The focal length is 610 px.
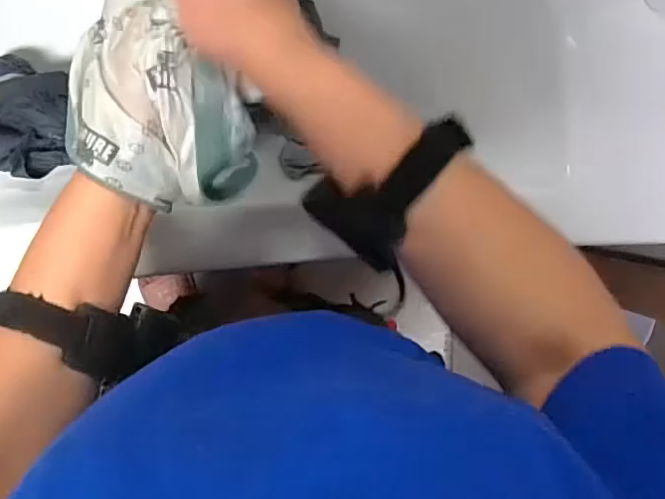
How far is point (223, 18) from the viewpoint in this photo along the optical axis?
0.304m

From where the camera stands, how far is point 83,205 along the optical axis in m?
0.317

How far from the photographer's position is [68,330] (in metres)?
0.302

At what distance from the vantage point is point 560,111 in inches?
21.69

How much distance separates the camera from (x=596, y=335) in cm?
28.8

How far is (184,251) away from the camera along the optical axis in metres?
0.458

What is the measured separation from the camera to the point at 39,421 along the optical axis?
0.893ft

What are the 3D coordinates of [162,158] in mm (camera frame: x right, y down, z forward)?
(-95, -53, 336)

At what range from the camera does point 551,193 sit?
55.1cm

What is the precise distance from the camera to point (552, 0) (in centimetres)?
54.3
